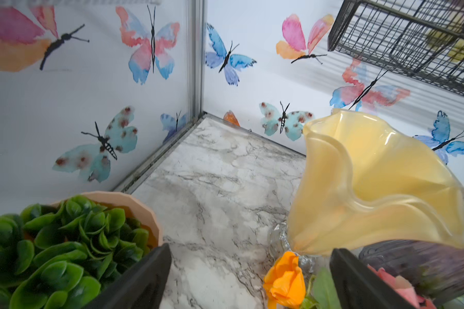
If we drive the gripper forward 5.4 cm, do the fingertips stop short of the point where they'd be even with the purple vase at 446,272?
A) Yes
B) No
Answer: A)
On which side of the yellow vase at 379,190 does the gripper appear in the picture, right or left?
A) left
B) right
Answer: A)
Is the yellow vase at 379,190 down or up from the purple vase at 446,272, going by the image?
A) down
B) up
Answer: B)
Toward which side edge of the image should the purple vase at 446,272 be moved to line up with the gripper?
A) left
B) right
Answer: A)
